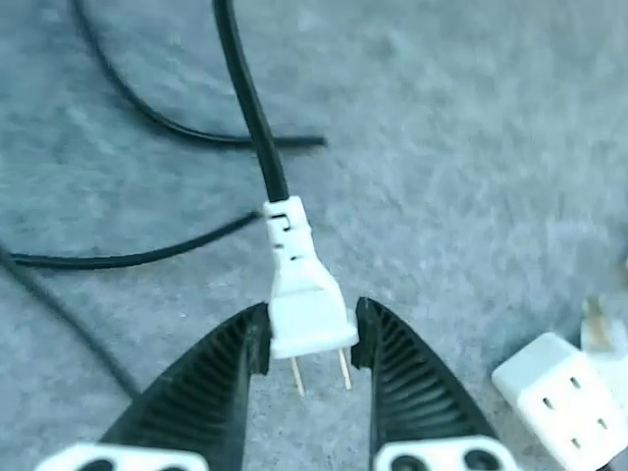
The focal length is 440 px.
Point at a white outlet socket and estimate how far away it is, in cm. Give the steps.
Position in the image: (564, 397)
Endpoints: (532, 431), (601, 376)
Apparent size = sqrt((601 - 532)**2 + (431 - 376)**2) = 88 px
Physical size ~ 3.2 cm
Depth = focal length * physical size / apparent size = 440 * 3.2 / 88 = 16.0 cm
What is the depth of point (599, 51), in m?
0.170
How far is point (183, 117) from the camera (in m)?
0.157
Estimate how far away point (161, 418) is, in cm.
8.1
